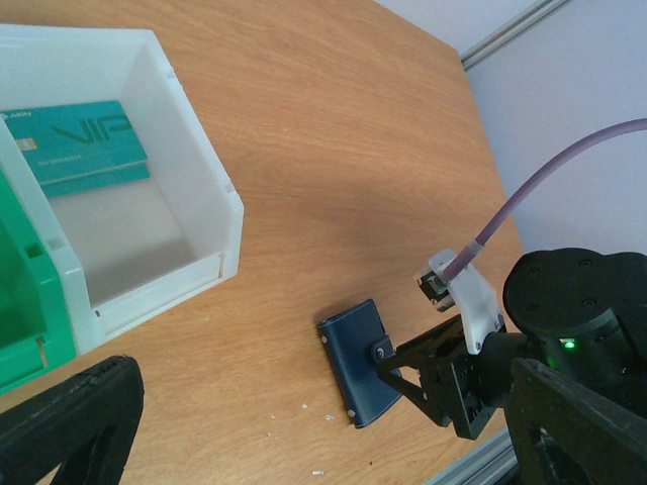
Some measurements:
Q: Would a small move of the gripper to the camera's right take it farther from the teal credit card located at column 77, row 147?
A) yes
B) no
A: A
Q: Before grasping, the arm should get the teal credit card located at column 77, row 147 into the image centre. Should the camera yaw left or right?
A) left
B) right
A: A
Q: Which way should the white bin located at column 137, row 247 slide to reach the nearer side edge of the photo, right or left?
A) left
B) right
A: A
